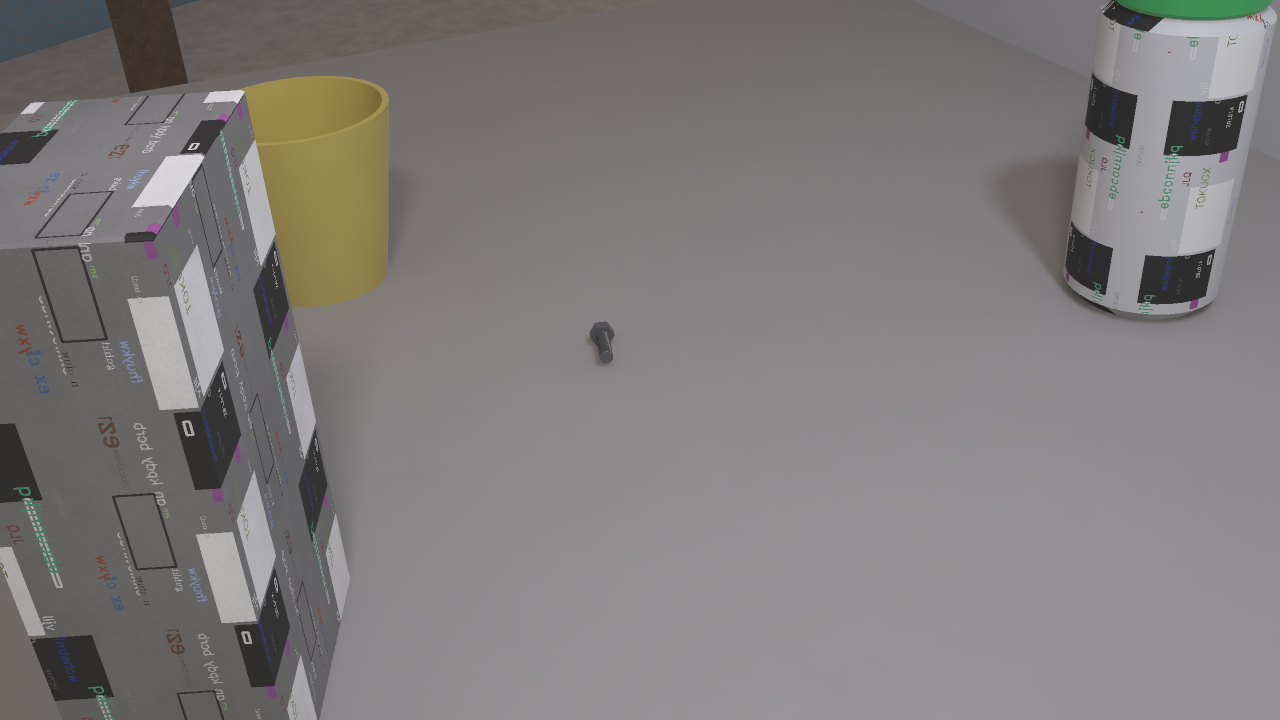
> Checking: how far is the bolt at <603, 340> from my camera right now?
56.4 cm
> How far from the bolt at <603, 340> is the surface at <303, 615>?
21.7 cm
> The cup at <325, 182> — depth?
57.9 cm
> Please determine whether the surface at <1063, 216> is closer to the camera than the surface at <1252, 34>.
no
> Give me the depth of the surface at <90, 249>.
27.8 cm
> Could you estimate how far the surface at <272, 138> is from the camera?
63.9 cm
